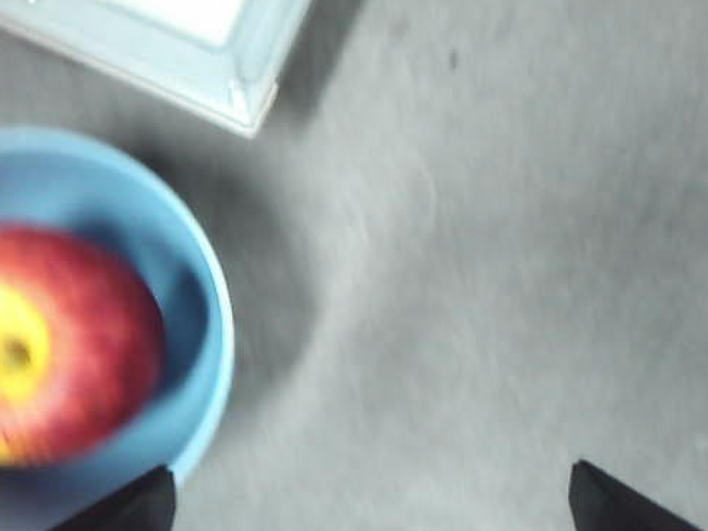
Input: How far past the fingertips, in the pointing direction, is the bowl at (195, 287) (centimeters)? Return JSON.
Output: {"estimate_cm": 11.3}
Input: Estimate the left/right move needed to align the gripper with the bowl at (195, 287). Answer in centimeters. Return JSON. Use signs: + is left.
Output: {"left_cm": 6.2}
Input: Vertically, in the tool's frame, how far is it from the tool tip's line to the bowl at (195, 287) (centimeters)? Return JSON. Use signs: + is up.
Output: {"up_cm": 0.3}
